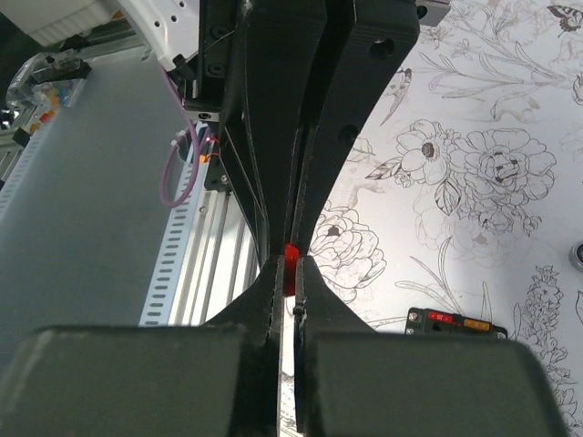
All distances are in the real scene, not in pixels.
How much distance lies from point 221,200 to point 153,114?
0.255m

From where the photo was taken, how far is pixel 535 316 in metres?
0.317

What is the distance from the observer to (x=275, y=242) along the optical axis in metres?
0.151

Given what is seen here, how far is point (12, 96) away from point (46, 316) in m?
0.546

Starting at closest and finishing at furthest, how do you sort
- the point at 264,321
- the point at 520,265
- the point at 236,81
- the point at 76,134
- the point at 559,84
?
the point at 264,321
the point at 236,81
the point at 520,265
the point at 559,84
the point at 76,134

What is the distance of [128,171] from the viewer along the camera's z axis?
0.565 m

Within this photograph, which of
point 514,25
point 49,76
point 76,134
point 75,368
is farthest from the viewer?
point 49,76

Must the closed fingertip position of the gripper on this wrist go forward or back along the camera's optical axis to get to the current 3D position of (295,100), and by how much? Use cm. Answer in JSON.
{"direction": "back", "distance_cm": 3.0}

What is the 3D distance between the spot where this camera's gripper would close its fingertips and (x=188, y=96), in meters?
0.092

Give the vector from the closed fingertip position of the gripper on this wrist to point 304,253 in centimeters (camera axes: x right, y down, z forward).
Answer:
(1.0, -0.4, 0.6)

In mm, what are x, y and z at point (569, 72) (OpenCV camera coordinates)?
(336, -181, 432)

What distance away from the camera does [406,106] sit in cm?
47.7

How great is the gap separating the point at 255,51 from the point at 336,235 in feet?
1.060

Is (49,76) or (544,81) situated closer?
(544,81)

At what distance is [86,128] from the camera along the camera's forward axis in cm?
66.0

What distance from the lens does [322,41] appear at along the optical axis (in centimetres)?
11.5

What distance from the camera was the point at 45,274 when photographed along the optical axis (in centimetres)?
51.2

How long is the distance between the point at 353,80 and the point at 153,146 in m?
0.529

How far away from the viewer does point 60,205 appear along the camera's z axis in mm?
575

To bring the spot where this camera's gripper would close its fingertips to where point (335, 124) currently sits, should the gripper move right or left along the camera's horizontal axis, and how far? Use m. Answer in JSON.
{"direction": "right", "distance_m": 0.021}

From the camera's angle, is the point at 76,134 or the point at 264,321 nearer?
the point at 264,321

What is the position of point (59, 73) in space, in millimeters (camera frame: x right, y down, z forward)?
(-488, -306, 736)

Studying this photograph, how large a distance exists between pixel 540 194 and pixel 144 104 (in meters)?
0.623

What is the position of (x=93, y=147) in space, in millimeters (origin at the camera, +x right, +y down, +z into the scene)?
(-354, -128, 624)

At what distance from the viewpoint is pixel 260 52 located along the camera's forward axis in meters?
0.104

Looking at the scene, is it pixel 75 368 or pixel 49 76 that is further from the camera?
pixel 49 76

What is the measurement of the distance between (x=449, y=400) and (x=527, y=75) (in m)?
0.541
